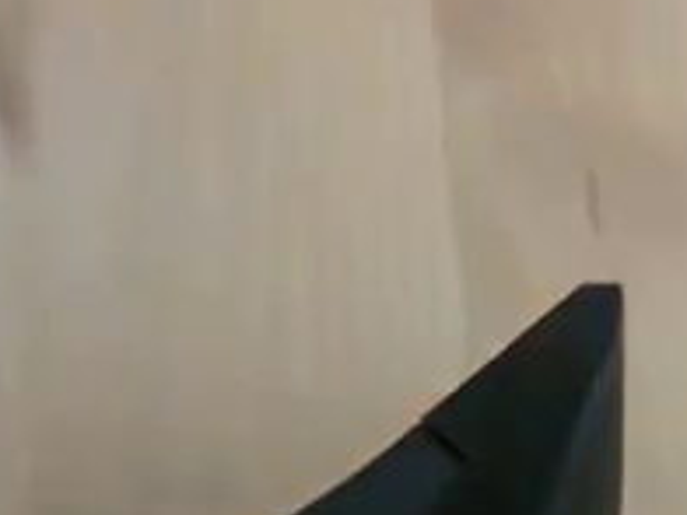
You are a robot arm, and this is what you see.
Could you work out the distance between the point at (411, 236) and the point at (82, 485), in centimeters?
About 4.5 cm

Estimate depth: the point at (411, 236). In centimeters, please.
About 14.3 cm

For this image, determine the depth of the point at (82, 485). In centimeters, please.
About 12.7 cm

The point at (495, 159) is how far from the camera, in centimeters?
About 14.8 cm

what depth is the point at (534, 317) at
In centimeters, please.
About 14.4 cm

how about the point at (247, 366), is it farther than 8 cm from the camera
Yep

How far is the point at (450, 327) from where the picture was taken, in centimeters?
About 14.1 cm

i need the depth for the point at (271, 436)
In centimeters, please.
About 13.3 cm

